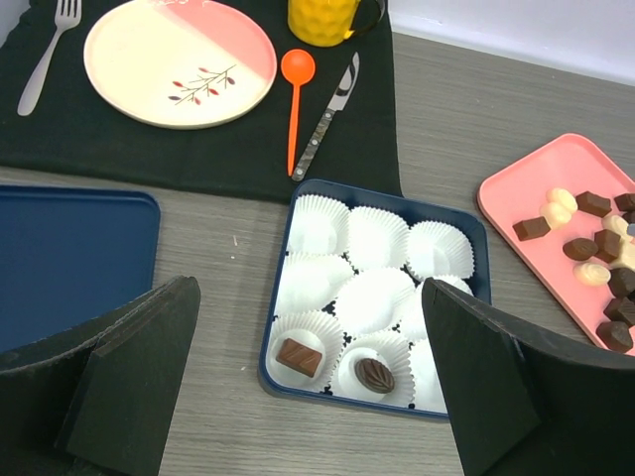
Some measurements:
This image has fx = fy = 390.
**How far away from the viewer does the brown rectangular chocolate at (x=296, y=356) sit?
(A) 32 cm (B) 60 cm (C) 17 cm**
A

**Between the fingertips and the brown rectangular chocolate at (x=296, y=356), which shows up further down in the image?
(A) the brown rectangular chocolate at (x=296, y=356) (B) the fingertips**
A

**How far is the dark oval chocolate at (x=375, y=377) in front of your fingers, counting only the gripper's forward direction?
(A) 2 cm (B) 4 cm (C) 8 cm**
B

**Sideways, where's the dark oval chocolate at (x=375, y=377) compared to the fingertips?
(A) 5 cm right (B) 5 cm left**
A

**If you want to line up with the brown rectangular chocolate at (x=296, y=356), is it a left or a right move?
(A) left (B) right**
A

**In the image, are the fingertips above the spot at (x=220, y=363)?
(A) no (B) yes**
B

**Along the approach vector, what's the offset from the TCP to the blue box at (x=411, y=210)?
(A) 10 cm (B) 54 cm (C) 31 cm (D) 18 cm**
D

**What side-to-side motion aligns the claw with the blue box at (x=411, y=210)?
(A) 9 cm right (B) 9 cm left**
A

